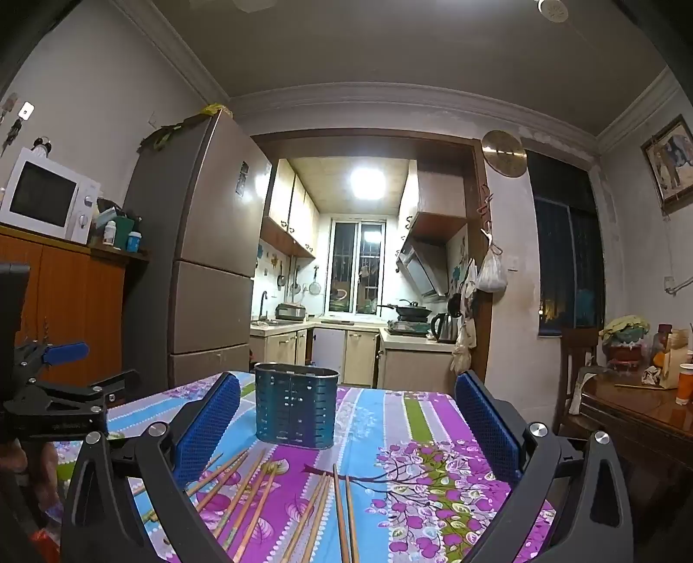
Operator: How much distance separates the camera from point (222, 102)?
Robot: Approx. 1.526m.
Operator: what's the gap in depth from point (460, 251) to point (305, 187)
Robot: Approx. 0.972m.
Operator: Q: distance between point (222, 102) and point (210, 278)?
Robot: Approx. 1.580m.
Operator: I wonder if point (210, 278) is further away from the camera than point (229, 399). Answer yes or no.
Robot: Yes.
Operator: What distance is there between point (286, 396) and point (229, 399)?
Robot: Approx. 0.357m.
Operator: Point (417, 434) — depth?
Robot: Approx. 0.490m.
